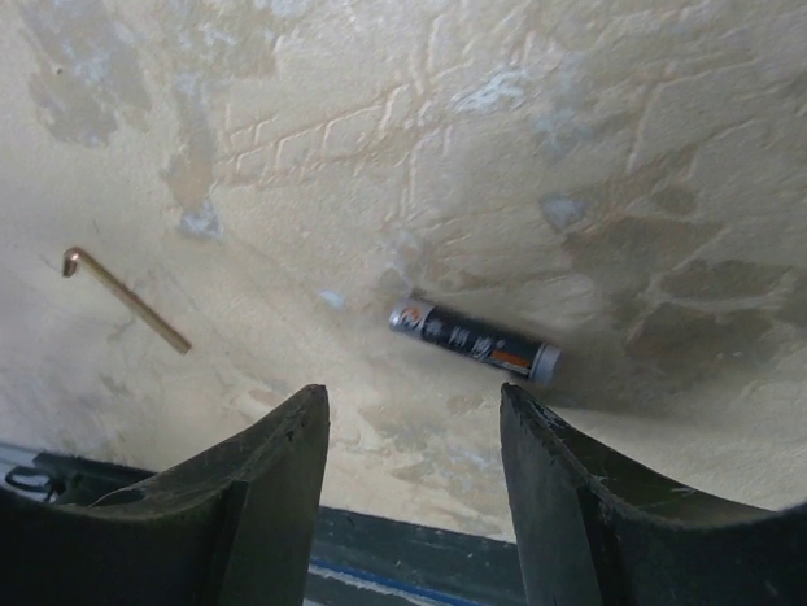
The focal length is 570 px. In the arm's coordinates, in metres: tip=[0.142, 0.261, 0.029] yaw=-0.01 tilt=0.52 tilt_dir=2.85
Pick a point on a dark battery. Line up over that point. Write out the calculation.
Dark battery: at (433, 323)
Where the gripper would land: (440, 362)
Offset right in the image ≈ 0.001 m
Offset up in the image ≈ 0.020 m
Image right, in the arm's axes = (cos(yaw), sin(yaw)) = (cos(-0.01), sin(-0.01)) = (1.000, -0.010)
Image up, in the arm's axes = (-sin(yaw), cos(yaw)) = (0.010, 1.000)
Move = offset right × image right + offset up × image up = 0.001 × (1.000, -0.010) + 0.020 × (0.010, 1.000) = (0.001, 0.020) m
New position = tip + move = (0.142, 0.261) + (0.001, 0.020) = (0.143, 0.281) m
Length of the move = √(0.001² + 0.020²) = 0.02002 m
Lined up before the move (within 0.02 m)? 0.02002 ≥ 0.02, so no
